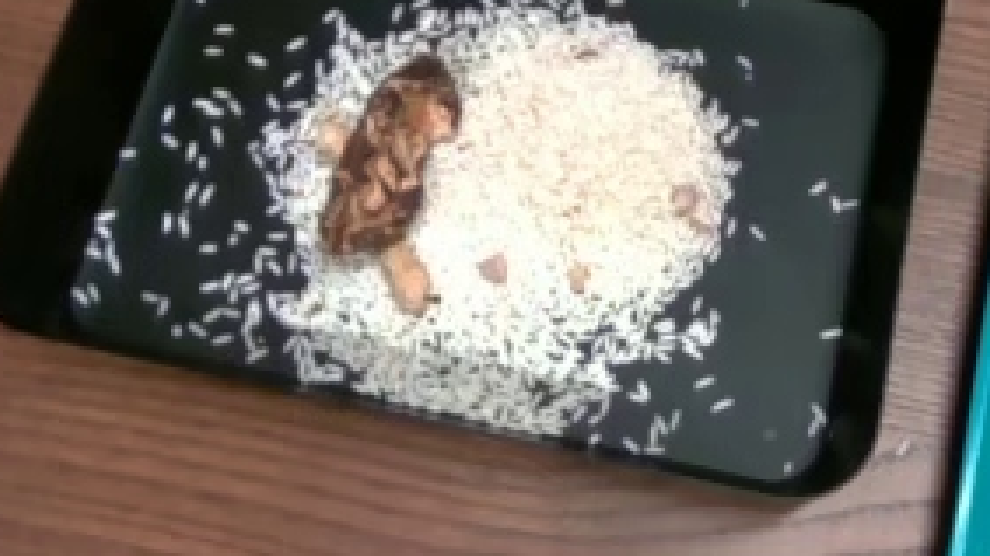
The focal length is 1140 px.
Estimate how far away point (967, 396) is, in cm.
35.4
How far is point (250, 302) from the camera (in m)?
0.366
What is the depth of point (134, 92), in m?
0.386
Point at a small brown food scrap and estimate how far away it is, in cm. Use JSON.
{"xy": [414, 113], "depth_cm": 36.7}
